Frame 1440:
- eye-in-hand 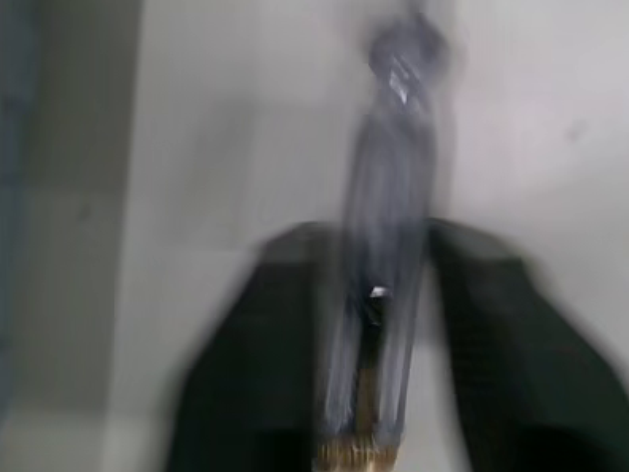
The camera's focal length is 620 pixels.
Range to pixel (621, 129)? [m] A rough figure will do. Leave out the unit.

0.10

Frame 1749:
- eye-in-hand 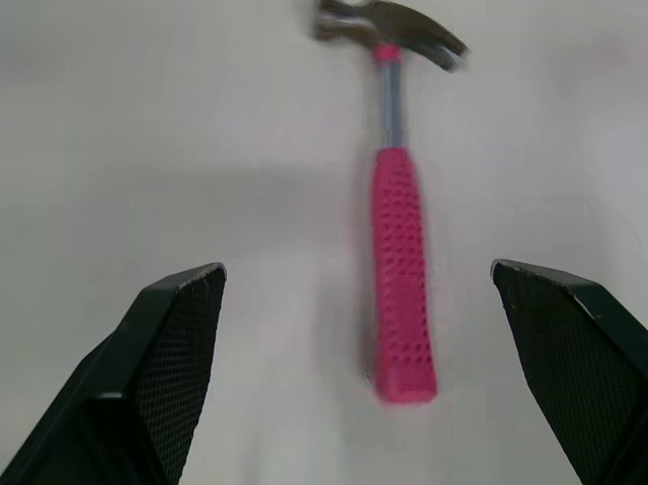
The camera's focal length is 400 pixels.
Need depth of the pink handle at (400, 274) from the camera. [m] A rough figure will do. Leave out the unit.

0.16

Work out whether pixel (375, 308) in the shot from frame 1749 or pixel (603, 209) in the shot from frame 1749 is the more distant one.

pixel (603, 209) in the shot from frame 1749

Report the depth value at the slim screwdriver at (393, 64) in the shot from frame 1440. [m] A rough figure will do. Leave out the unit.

0.10

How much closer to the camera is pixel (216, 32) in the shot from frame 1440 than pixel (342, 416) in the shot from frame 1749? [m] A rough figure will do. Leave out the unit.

0.05

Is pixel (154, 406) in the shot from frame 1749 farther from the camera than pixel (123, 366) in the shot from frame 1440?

no

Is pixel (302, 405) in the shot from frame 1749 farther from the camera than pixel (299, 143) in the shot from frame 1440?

yes

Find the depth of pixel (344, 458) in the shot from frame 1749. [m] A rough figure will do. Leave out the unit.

0.14

